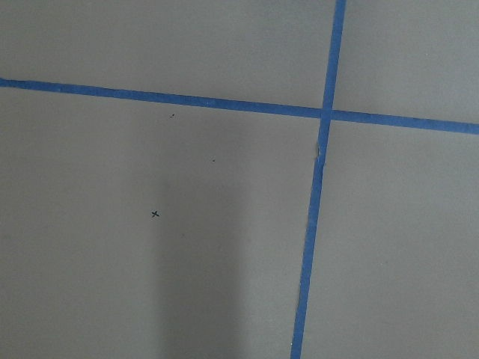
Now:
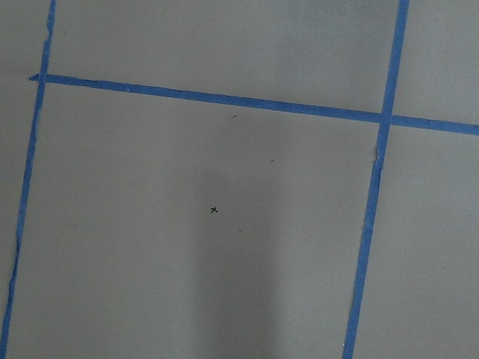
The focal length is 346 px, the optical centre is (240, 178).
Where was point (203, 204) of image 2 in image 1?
[144, 208]
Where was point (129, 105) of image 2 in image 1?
[61, 106]
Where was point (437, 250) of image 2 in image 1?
[380, 245]
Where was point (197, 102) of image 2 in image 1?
[132, 100]
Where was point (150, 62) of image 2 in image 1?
[81, 59]
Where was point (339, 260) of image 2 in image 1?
[284, 260]
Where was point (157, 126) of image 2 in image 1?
[92, 127]
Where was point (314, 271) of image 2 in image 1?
[260, 272]
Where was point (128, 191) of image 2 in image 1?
[64, 197]
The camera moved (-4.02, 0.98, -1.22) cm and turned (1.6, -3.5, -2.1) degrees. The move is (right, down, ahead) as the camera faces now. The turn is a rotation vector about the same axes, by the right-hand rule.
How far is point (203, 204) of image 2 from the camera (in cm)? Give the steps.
In image 1: (144, 208)
Lens distortion: small
Without the rotation = (144, 208) rotated by (-1.6, 3.5, 2.1) degrees = (165, 214)
Shift in x = 165 − 203 = -38 px
Pixels from centre = 165 − 240 = -75 px
Depth = (focal length × move right − pixels from centre × move ahead) / shift = (346 × (-4.02) − (-75) × (-1.22)) / (-38) = (-1390.92 − 91.5) / (-38) = -1482.42 / (-38) = 39.0 cm
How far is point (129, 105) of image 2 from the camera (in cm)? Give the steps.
In image 1: (61, 106)
Lens distortion: small
Without the rotation = (61, 106) rotated by (-1.6, 3.5, 2.1) degrees = (90, 112)
Shift in x = 90 − 129 = -39 px
Pixels from centre = 90 − 240 = -150 px
Depth = (focal length × move right − pixels from centre × move ahead) / shift = (346 × (-4.02) − (-150) × (-1.22)) / (-39) = (-1390.92 − 183) / (-39) = -1573.92 / (-39) = 40.4 cm
